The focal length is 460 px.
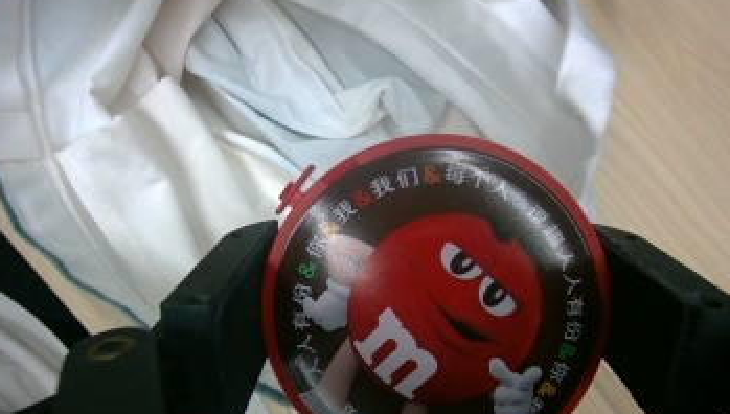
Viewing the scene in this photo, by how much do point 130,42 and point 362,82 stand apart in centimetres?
13.5

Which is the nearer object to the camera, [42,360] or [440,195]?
[440,195]

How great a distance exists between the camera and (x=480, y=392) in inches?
2.67

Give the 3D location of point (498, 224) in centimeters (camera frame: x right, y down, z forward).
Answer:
(2.0, 0.3, 6.7)

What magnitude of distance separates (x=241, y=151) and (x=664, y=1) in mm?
315

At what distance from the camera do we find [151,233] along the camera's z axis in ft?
0.83

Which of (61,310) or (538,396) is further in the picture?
(61,310)

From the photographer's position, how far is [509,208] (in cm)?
6.7

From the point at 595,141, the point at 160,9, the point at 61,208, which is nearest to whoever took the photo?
the point at 595,141

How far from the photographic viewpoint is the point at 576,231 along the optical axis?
0.222 feet

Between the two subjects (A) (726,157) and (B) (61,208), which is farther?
(A) (726,157)

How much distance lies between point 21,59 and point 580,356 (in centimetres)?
27.8

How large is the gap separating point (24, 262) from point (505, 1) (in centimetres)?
39.3

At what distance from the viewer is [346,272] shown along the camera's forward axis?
0.07 metres

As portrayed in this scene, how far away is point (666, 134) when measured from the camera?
311 mm

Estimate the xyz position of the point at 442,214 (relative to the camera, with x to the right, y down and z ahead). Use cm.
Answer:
(1.2, 0.1, 6.8)

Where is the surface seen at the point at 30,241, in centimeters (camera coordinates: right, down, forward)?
(-15.8, 1.7, 22.0)

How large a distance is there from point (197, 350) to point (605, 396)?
32.2cm

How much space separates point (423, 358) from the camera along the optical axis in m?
0.07

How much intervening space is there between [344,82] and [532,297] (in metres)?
0.26

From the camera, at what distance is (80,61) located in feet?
0.81

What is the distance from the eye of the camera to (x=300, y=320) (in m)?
0.07

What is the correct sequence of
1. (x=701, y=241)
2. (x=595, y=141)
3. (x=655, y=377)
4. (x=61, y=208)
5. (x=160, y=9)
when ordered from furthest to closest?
(x=701, y=241) → (x=160, y=9) → (x=61, y=208) → (x=595, y=141) → (x=655, y=377)
